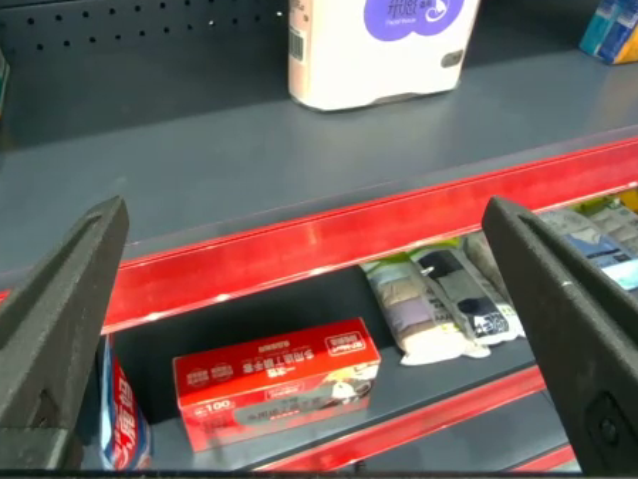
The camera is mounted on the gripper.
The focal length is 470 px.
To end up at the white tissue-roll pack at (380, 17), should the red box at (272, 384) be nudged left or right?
Right

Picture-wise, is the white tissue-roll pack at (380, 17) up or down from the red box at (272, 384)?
Up

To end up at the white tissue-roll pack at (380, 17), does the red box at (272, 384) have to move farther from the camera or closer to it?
Closer

